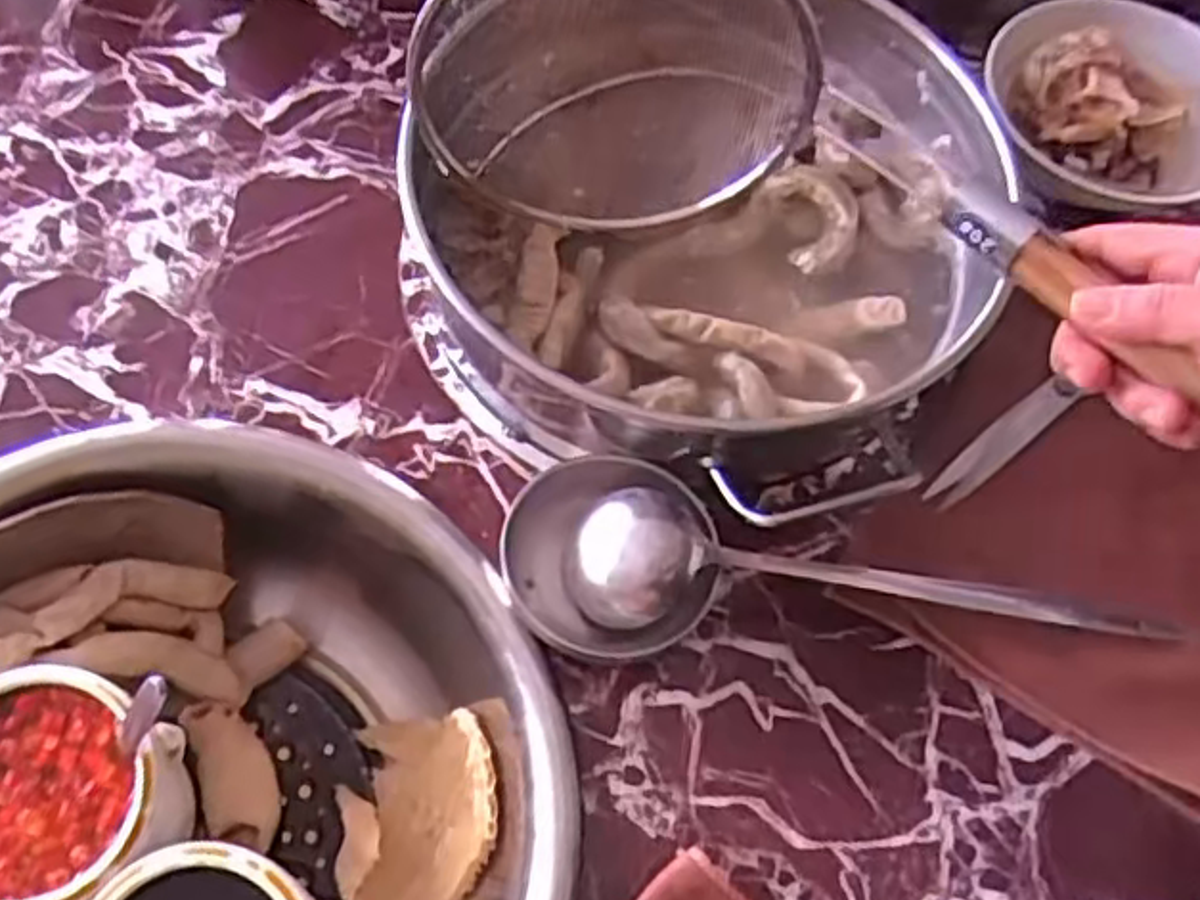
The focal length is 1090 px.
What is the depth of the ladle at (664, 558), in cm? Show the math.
Opposite edges: (528, 625), (1173, 630)
Actual span: about 35.0 cm
Apparent span = sqrt((1173 - 528)^2 + (630 - 625)^2) = 645 px
Depth = focal length * actual span / apparent span = 1090 * 35.0 / 645 = 59.1 cm
